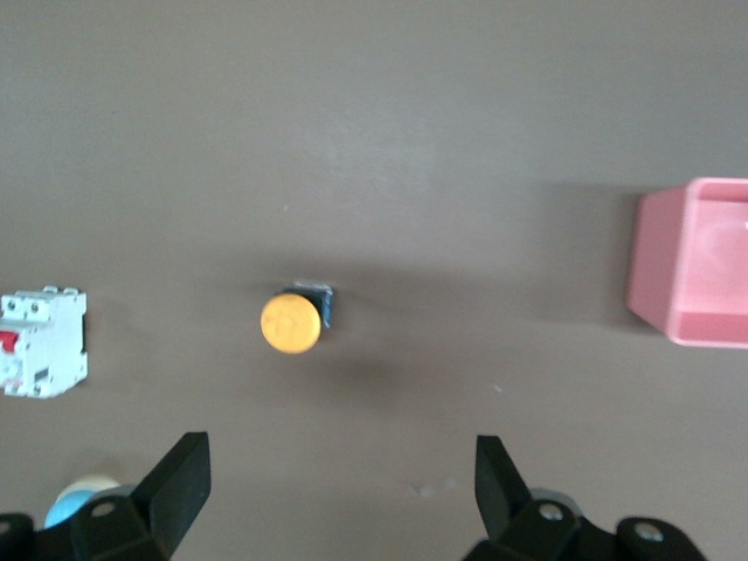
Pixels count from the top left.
Approaching the red button at (8, 338) to sweep it over to the yellow button at (292, 324): come at it from the right or left, in camera terms? -> Left.
Which should a helper touch first if told to work through the objects from left to right in this photo, the red button at (8, 338) or the yellow button at (292, 324)? -> The red button.
